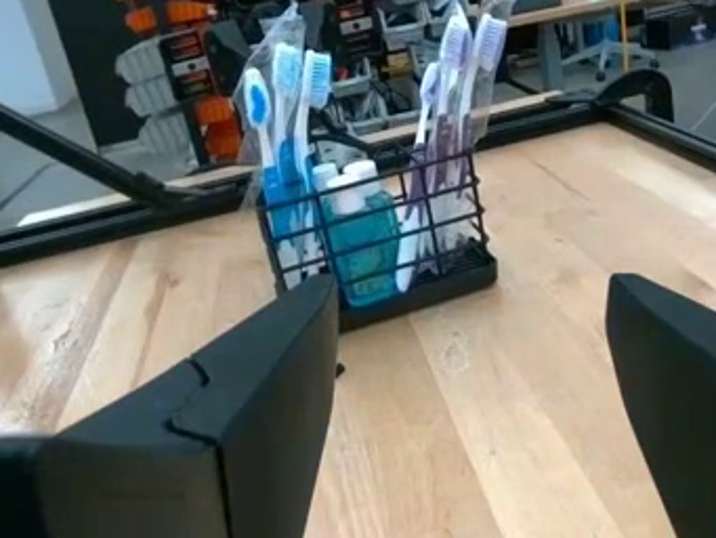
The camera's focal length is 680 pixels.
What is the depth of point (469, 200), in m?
0.469
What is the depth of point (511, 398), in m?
0.369
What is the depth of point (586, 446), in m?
0.325
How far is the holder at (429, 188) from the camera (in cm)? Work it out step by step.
Actual size: about 15.1 cm
Edges: (274, 272), (483, 210)
Size in the image = sqrt((483 - 274)^2 + (272 - 210)^2) = 218 px
Depth = focal length * actual size / size in the image = 680 * 15.1 / 218 = 47.1 cm
